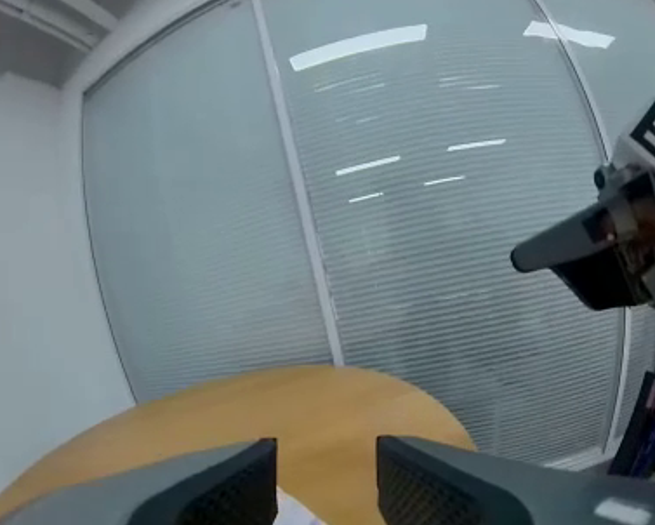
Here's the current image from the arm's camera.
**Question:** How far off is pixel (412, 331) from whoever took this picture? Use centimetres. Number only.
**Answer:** 81.0

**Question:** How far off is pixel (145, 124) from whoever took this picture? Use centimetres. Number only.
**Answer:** 102.3

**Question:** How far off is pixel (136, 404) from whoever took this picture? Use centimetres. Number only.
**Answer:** 103.8

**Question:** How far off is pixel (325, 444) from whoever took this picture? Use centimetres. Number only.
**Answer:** 36.8

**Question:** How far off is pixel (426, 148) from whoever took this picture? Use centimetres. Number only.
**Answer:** 80.9

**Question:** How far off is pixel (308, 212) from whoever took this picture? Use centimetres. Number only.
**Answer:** 86.6

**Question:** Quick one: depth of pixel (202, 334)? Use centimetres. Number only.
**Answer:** 94.9

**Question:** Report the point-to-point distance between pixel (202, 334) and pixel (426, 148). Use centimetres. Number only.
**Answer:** 104.8

